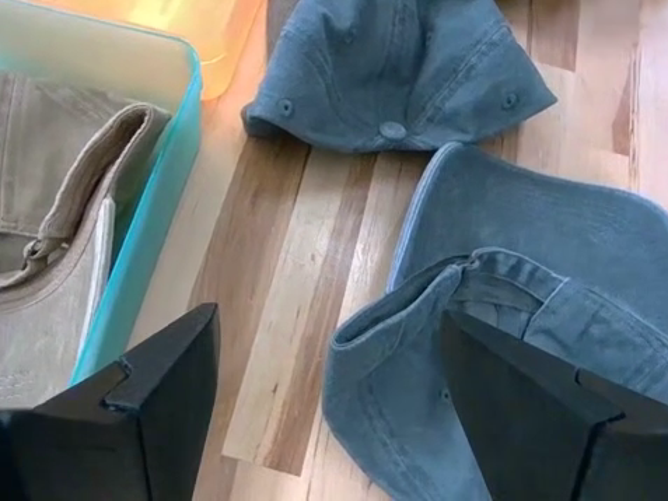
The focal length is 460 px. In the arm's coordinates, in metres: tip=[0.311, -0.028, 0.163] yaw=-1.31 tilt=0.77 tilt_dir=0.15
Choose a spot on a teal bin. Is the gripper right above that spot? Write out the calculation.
Teal bin: at (9, 34)
Where the gripper would land: (297, 401)
Offset right in the picture ≈ -0.178 m
Offset up in the picture ≈ 0.202 m
Picture right, in the arm's axes = (cos(yaw), sin(yaw)) = (cos(-1.31), sin(-1.31)) = (0.258, -0.966)
Picture up, in the arm's axes = (-sin(yaw), cos(yaw)) = (0.966, 0.258)
Move = offset right × picture right + offset up × picture up = -0.178 × (0.258, -0.966) + 0.202 × (0.966, 0.258) = (0.149, 0.224) m
Target = tip + move = (0.311, -0.028) + (0.149, 0.224) = (0.460, 0.196) m
Length of the move = √(0.149² + 0.224²) = 0.269 m
Lined up (within 0.02 m)? 0.269 ≥ 0.02, so no
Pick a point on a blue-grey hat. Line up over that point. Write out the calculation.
Blue-grey hat: at (549, 255)
Where the gripper would land: (297, 401)
Offset right in the picture ≈ 0.152 m
Offset up in the picture ≈ 0.082 m
Picture right, in the arm's axes = (cos(yaw), sin(yaw)) = (cos(-1.31), sin(-1.31)) = (0.258, -0.966)
Picture up, in the arm's axes = (-sin(yaw), cos(yaw)) = (0.966, 0.258)
Move = offset right × picture right + offset up × picture up = 0.152 × (0.258, -0.966) + 0.082 × (0.966, 0.258) = (0.118, -0.126) m
Target = tip + move = (0.311, -0.028) + (0.118, -0.126) = (0.429, -0.154) m
Length of the move = √(0.118² + (-0.126)²) = 0.173 m
Lined up already (within 0.02 m)? 0.173 ≥ 0.02, so no
